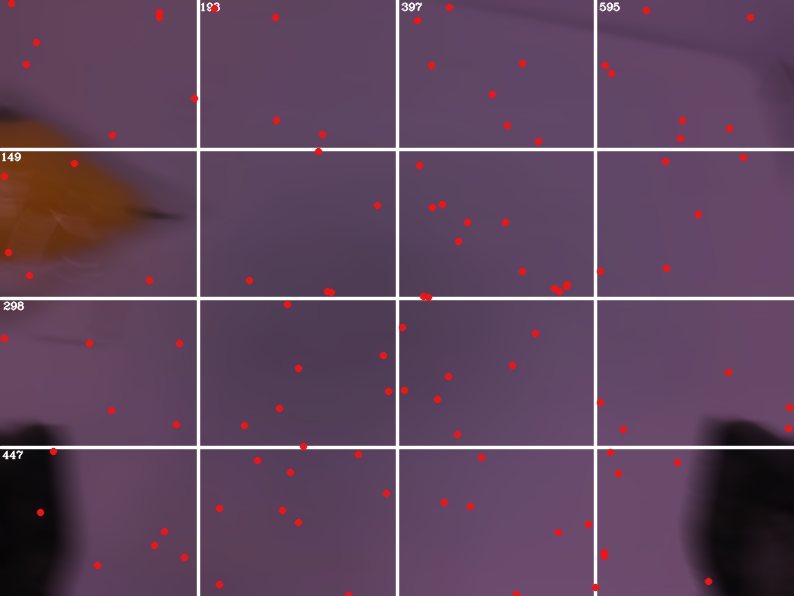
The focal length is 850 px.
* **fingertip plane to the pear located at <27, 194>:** 35.4 cm
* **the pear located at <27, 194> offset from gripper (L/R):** left by 17.3 cm
